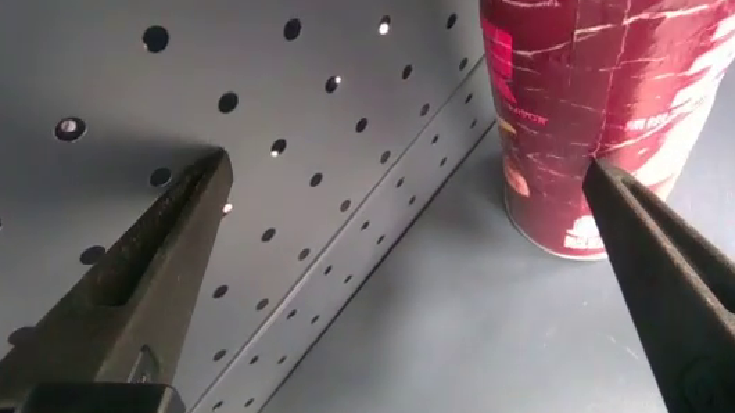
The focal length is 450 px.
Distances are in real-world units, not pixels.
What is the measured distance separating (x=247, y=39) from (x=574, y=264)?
17.2 cm

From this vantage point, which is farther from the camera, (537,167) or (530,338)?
(530,338)

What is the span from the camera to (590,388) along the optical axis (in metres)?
0.188

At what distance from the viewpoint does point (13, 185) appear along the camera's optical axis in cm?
8.8

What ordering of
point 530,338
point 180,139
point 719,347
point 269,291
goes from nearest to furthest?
point 719,347
point 180,139
point 269,291
point 530,338

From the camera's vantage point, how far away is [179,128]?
0.107 m

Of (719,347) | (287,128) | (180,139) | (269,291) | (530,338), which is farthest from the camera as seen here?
(530,338)

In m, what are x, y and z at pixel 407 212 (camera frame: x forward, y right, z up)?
(0.221, 0.019, -0.003)

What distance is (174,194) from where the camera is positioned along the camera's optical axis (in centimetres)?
10.3

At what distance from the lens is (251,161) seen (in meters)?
0.129

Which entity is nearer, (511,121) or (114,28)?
(114,28)

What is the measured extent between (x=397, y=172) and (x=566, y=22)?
103 millimetres

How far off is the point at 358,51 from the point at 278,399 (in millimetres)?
172

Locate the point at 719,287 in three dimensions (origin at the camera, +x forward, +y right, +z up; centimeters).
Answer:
(8.5, 6.7, -1.5)

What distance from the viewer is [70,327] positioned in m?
0.074

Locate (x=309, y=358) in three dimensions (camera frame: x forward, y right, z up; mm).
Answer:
(226, -28, -75)

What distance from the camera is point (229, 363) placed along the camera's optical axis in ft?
0.598

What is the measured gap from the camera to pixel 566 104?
118 millimetres

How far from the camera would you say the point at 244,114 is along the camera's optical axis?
11.8cm

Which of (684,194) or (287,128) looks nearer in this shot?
(287,128)

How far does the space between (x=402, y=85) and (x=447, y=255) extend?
9.7cm

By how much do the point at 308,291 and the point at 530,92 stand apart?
120 millimetres
